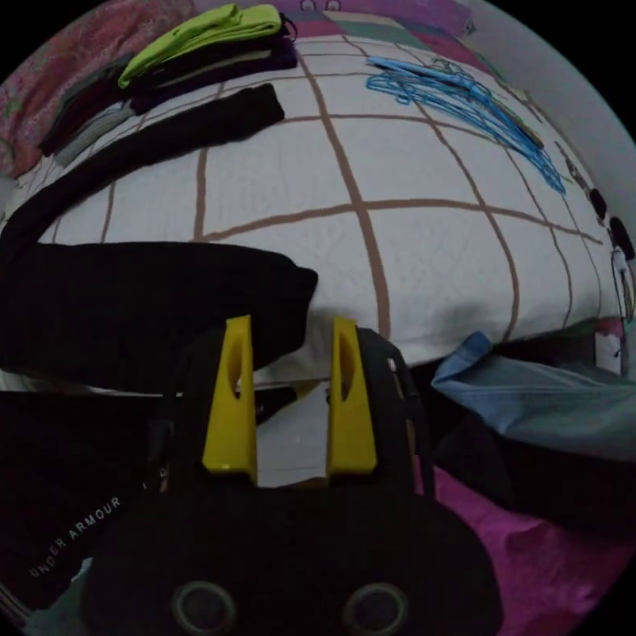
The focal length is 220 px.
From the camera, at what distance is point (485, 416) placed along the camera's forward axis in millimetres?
171

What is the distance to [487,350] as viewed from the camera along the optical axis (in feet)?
0.797

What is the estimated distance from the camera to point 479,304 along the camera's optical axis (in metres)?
0.231

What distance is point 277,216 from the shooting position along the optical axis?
24.1 centimetres

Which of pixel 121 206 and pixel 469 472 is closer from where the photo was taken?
pixel 469 472

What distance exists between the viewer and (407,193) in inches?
9.62

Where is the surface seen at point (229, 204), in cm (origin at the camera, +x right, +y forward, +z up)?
(-10.6, 24.6, 14.4)

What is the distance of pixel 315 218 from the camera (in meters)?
0.238

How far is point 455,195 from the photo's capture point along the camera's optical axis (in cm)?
24.9

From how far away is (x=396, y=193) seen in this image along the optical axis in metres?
0.243

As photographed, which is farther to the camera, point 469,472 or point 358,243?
point 358,243

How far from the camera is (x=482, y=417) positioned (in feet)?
0.567

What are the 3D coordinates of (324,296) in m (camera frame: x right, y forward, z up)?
(0.007, 0.227, 0.022)

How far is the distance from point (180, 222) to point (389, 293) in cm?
27.3

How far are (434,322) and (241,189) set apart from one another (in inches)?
11.11

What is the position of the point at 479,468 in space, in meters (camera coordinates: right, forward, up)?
(0.153, 0.142, -0.129)

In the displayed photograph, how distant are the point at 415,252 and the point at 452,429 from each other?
0.623 feet

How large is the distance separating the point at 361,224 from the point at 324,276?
7.4 centimetres

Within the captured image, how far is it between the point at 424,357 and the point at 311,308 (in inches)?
6.00

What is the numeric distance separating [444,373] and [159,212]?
436mm
